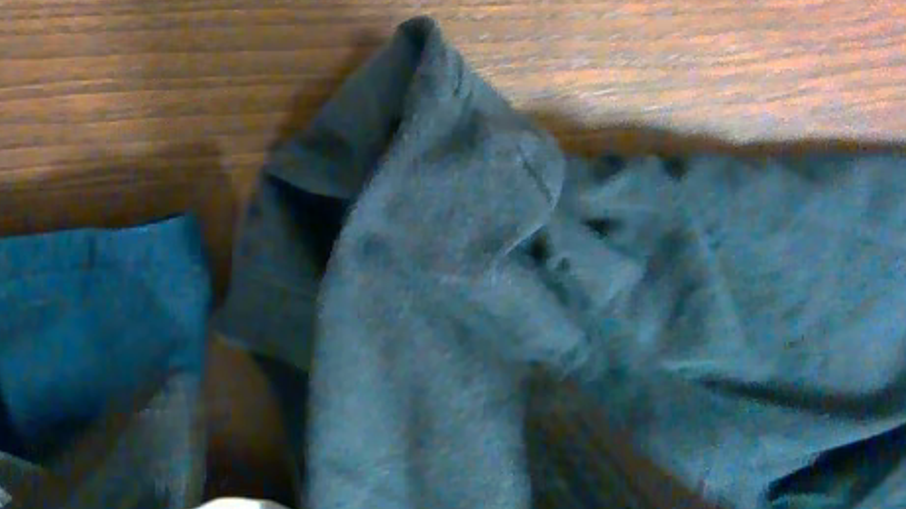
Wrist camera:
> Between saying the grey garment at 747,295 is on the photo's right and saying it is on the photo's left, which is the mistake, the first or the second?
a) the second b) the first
a) the second
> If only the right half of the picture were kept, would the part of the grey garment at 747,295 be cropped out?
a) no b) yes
a) no
